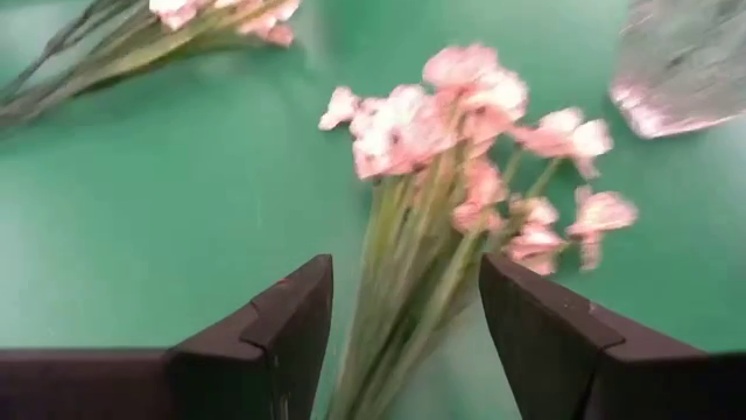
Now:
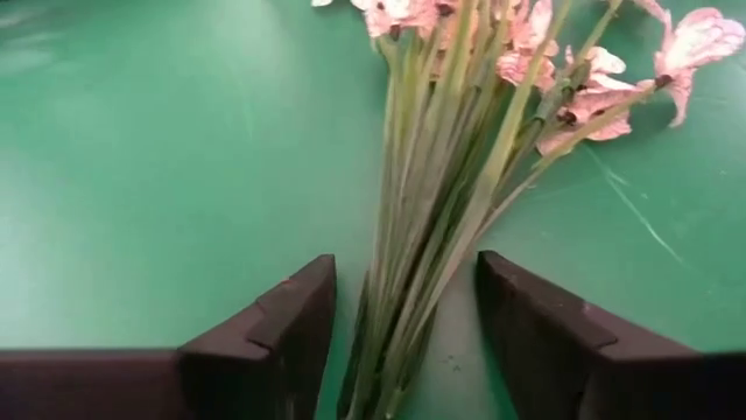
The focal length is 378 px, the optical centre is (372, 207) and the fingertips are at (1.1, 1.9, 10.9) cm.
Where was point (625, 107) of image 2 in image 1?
[550, 254]
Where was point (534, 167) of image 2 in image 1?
[469, 301]
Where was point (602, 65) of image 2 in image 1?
[537, 216]
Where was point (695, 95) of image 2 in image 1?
[604, 248]
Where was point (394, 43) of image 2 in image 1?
[376, 186]
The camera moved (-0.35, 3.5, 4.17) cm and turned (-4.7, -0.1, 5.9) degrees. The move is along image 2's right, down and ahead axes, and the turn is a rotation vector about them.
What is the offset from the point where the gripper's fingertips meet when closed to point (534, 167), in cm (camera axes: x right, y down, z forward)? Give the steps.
Same point in image 1: (469, 301)
Lens distortion: small
With the camera's turn undone = (469, 301) rotated by (4.7, 0.1, -5.9) degrees = (476, 258)
Shift in y = 258 - 167 = 91 px
Pixels from centre = 258 - 207 = 51 px
Depth = (focal length * move down - pixels from centre * move ahead) / shift = (378 * 3.5 - 51 * 4.17) / 91 = (1323 - 212.67) / 91 = 1110.33 / 91 = 12.2 cm
Right of the camera = (x - centre x) * depth / focal length = (534 - 372) * 12.2 / 378 = 5.2 cm
Down from the camera = (y - centre y) * depth / focal length = (167 - 207) * 12.2 / 378 = -1.3 cm
From the fingertips = (right, down, depth) - fingertips = (5.2, -1.3, 12.2) - (1.1, 1.9, 10.9) = (4.1, -3.2, 1.3) cm
Between the fingers? no
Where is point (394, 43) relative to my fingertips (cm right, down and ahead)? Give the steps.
Same point in image 1: (376, 186)
Lens distortion: small
With the camera's turn undone = (376, 186) rotated by (4.7, 0.1, -5.9) degrees = (373, 154)
Shift in y = 154 - 43 = 111 px
Pixels from centre = 154 - 207 = -53 px
Depth = (focal length * move down - pixels from centre * move ahead) / shift = (378 * 3.5 - (-53) * 4.17) / 111 = (1323 - (-221.01)) / 111 = 1544.01 / 111 = 13.9 cm
Right of the camera = (x - centre x) * depth / focal length = (394 - 372) * 13.9 / 378 = 0.8 cm
Down from the camera = (y - centre y) * depth / focal length = (43 - 207) * 13.9 / 378 = -6.0 cm
From the fingertips = (right, down, depth) - fingertips = (0.8, -6.0, 13.9) - (1.1, 1.9, 10.9) = (-0.3, -7.9, 3.0) cm
Between the fingers? no
